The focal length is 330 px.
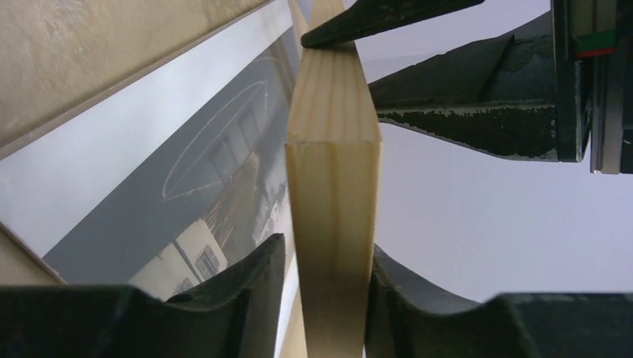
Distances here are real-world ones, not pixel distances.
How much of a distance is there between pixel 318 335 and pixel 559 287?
0.614 metres

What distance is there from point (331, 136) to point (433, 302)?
0.134 ft

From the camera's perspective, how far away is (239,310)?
68 millimetres

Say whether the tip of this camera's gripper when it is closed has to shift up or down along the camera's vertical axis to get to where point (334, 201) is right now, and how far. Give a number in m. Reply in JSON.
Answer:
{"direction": "up", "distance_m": 0.022}

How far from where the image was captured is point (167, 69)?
20.3 centimetres

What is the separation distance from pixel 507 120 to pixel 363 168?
53mm

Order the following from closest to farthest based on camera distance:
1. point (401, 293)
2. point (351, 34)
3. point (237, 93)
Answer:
point (401, 293) < point (351, 34) < point (237, 93)

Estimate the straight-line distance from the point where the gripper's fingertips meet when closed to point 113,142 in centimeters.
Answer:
11.5

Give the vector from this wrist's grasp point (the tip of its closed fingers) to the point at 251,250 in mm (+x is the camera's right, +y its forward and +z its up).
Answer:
(-64, 149, -35)

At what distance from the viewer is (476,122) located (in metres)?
0.098

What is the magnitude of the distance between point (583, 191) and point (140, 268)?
66.6 cm

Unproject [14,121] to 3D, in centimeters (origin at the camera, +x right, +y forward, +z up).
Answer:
(-11.9, 12.4, 2.4)

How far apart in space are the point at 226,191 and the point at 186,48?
0.354 feet

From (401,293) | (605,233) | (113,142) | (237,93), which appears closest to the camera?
(401,293)

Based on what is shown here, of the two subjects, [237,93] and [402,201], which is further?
[402,201]

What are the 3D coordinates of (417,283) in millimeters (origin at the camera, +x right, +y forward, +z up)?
(25, 85, -26)

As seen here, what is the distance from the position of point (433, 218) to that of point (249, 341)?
57.7 centimetres

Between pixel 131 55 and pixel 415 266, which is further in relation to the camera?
pixel 415 266

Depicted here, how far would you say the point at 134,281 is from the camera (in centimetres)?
17.1

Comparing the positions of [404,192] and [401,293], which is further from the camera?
[404,192]

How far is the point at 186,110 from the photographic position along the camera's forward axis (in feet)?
0.715

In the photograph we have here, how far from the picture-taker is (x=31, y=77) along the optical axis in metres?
0.130

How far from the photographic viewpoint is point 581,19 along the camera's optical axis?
0.230ft

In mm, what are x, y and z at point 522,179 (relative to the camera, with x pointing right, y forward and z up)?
(359, 578, 7)

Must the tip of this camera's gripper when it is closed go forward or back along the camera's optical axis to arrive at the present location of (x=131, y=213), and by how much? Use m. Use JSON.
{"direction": "forward", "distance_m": 0.023}

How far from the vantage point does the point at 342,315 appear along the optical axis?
94mm

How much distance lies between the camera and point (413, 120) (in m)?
0.112
